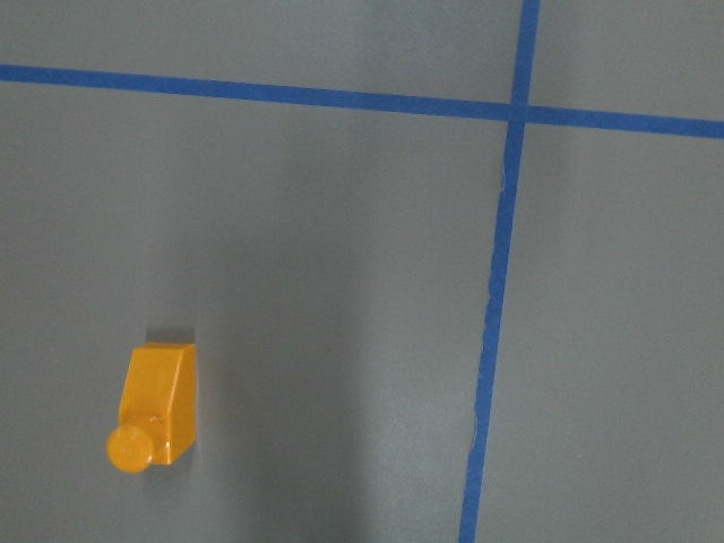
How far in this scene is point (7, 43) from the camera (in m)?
0.321

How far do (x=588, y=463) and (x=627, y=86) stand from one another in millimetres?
227

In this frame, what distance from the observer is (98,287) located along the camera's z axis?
1.081ft

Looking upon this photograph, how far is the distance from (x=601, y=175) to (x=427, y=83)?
0.382 feet

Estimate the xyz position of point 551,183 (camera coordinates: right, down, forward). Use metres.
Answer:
(0.112, -0.051, 0.310)

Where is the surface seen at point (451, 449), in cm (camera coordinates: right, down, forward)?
(5.5, 11.2, 32.5)

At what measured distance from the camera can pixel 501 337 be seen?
319 mm

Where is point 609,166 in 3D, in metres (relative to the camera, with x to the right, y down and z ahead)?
(0.145, -0.061, 0.308)

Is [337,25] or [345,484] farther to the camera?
[345,484]

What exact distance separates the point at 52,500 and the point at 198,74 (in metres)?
0.291

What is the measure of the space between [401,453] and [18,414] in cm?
24.9

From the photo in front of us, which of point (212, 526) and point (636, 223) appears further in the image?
point (212, 526)

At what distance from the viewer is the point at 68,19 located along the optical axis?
0.318 m

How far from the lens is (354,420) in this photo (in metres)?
0.327

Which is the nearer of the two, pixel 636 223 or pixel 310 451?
pixel 636 223

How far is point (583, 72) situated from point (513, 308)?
0.144 m

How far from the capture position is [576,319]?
0.315 m

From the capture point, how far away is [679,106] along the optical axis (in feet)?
0.995

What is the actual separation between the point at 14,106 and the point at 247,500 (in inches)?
11.32

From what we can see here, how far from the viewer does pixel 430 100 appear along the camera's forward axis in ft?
1.018

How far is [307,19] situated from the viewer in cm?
31.1
